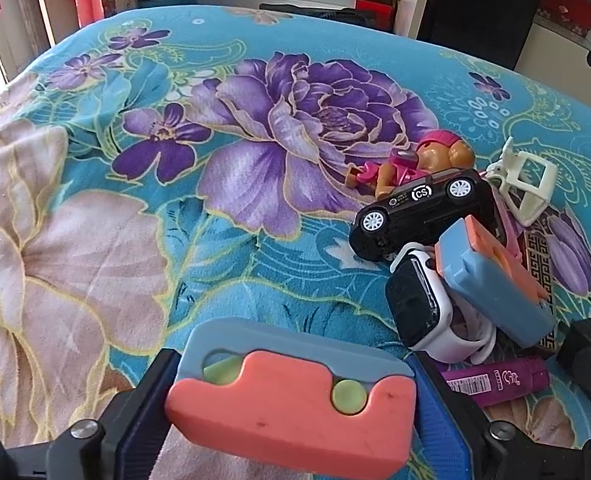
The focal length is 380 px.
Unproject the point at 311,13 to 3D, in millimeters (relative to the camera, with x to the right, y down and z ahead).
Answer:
(55, -736, 1056)

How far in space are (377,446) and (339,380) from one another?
0.85 inches

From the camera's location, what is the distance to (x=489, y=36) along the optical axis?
1.012 m

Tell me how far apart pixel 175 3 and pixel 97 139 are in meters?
1.452

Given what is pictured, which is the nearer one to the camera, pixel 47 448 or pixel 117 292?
pixel 47 448

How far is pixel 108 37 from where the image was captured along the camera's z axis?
33.5 cm

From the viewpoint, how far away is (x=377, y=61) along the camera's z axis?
0.325 m

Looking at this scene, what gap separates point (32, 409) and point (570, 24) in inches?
68.94

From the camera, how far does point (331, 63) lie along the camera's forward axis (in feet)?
1.032

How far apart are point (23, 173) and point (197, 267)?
5.76 inches

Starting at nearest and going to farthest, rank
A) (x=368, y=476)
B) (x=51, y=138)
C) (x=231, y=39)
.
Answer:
(x=368, y=476) < (x=51, y=138) < (x=231, y=39)

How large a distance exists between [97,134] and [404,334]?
0.225 meters

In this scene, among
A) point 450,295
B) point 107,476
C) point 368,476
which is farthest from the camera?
point 450,295

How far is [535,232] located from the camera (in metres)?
0.223

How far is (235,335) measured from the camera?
10.3 centimetres

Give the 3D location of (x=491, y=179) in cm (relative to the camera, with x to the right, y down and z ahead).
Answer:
(14.0, -4.4, 24.0)

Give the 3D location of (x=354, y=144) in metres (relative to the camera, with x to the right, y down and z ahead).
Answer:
(0.040, -0.066, 0.249)

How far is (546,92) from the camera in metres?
0.340

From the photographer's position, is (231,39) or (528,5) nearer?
(231,39)

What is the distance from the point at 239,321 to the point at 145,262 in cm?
9.3

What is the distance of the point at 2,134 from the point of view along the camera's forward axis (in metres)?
0.211

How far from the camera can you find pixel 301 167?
22.8 cm

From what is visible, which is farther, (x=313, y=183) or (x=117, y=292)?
(x=313, y=183)
